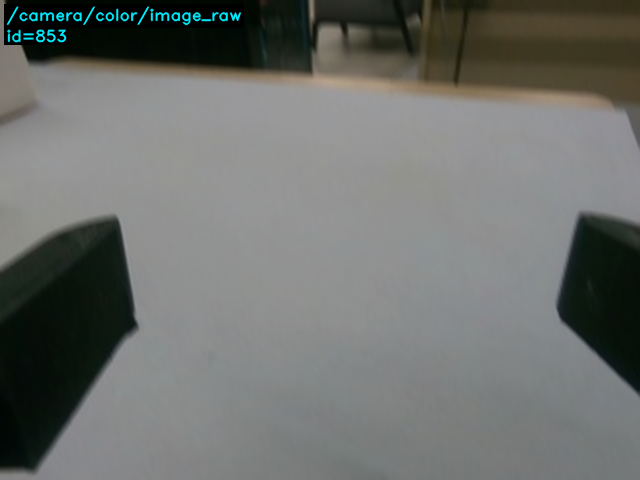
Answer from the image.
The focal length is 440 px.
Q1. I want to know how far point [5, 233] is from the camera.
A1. around 26.1cm

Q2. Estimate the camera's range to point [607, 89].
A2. around 146.8cm

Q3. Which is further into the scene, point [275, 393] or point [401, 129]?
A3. point [401, 129]

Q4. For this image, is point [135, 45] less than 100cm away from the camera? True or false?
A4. false

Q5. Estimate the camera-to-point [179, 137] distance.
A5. around 36.7cm

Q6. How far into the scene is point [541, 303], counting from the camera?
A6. around 19.3cm

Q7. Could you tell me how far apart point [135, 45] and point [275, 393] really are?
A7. around 148.6cm

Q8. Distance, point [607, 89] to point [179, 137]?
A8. around 160.4cm

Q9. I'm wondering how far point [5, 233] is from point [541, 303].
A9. around 30.0cm

